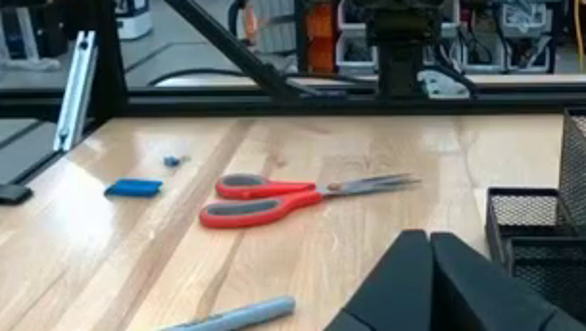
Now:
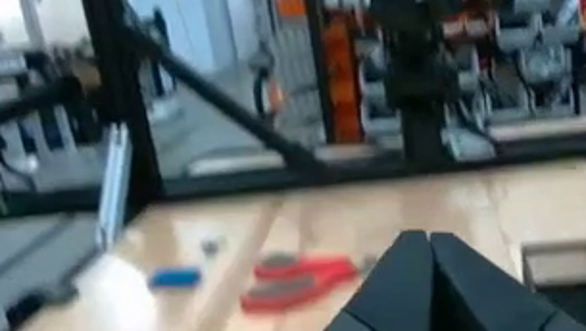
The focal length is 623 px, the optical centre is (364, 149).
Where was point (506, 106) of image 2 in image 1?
[481, 61]
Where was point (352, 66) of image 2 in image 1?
[332, 1]
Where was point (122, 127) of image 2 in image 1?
[89, 36]
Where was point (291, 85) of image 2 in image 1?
[267, 15]
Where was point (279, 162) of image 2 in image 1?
[250, 88]
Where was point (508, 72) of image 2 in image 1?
[487, 26]
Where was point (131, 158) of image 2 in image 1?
[96, 65]
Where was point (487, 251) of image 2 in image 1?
[451, 190]
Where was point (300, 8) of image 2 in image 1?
out of view
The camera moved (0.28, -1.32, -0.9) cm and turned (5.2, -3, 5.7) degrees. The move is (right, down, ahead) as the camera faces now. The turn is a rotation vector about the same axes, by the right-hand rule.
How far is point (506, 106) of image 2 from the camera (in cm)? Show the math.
Match in image 1: (481, 61)
Lens distortion: small
Corrected for the turn = (481, 61) rotated by (-5.2, 3, -5.7) degrees = (507, 105)
Disparity in x = 507 - 506 = 1 px, too small to triangulate
Depth by eye ~ 237.9 cm
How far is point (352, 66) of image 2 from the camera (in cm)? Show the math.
Match in image 1: (332, 1)
Lens distortion: small
Corrected for the turn = (332, 1) rotated by (-5.2, 3, -5.7) degrees = (353, 62)
Disparity in y = 62 - 66 = -4 px, too small to triangulate
Depth by eye ~ 266.4 cm
